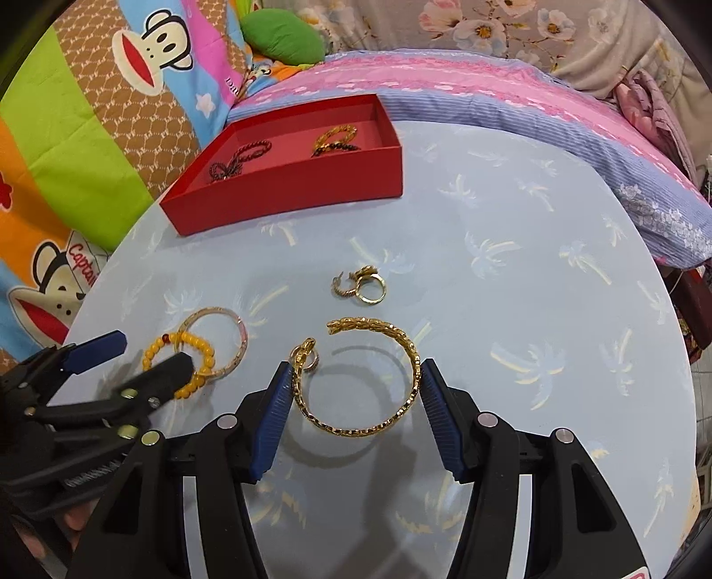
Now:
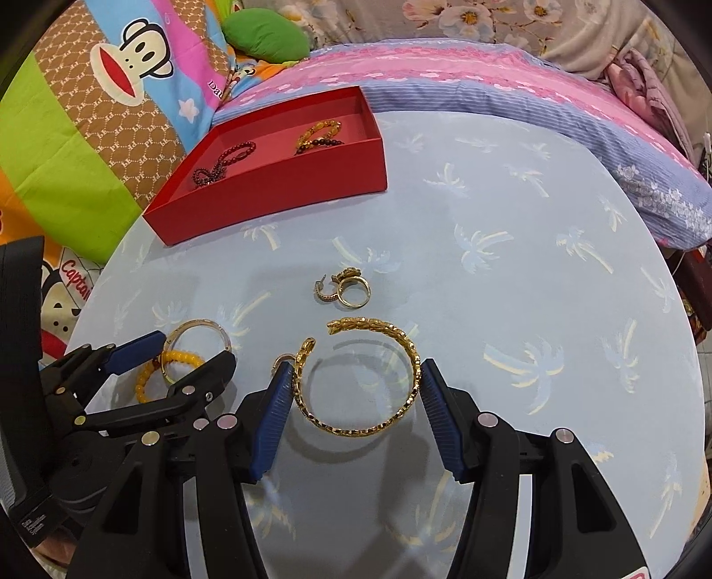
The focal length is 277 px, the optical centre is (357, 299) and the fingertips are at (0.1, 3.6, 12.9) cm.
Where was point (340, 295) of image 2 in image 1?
[357, 292]
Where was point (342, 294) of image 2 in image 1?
[359, 290]
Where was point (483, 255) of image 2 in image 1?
[491, 262]
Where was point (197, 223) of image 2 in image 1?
[213, 215]
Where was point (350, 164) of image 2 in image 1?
[366, 169]
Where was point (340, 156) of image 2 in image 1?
[356, 160]
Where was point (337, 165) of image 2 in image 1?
[354, 169]
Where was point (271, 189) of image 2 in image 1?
[291, 187]
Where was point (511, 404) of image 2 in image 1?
[515, 403]
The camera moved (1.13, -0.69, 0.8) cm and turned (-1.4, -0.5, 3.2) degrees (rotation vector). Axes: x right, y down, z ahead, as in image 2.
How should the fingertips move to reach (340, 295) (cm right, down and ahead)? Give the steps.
Same point in image 1: (357, 292)
Lens distortion: small
With the camera's turn undone = (357, 292) rotated by (1.4, 0.5, -3.2) degrees = (359, 285)
Shift in x = 359 − 340 = 19 px
Pixels from centre = 359 − 357 = 2 px
Depth = (focal length × move right − pixels from centre × move ahead) / shift = (277 × 1.13 − 2 × 0.8) / 19 = (313.01 − 1.6) / 19 = 311.41 / 19 = 16.4 cm
Right of the camera = (x − centre x) × depth / focal length = (340 − 357) × 16.4 / 277 = -1.0 cm
Down from the camera = (y − centre y) × depth / focal length = (295 − 299) × 16.4 / 277 = -0.2 cm
Offset = (right, down, depth) − fingertips = (-1.0, -0.2, 16.4) − (0.1, 3.6, 12.9) = (-1.1, -3.8, 3.5) cm
Between the fingers? no
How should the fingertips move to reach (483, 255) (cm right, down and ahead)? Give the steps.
Same point in image 1: (491, 262)
Lens distortion: small
With the camera's turn undone = (491, 262) rotated by (1.4, 0.5, -3.2) degrees = (492, 247)
Shift in x = 492 − 483 = 9 px, too small to triangulate
Estimated depth ≈ 17.3 cm
Right of the camera ≈ 8.6 cm
Down from the camera ≈ -3.0 cm
Offset = (right, down, depth) − fingertips = (8.6, -3.0, 17.3) − (0.1, 3.6, 12.9) = (8.5, -6.6, 4.4) cm
Between the fingers? no
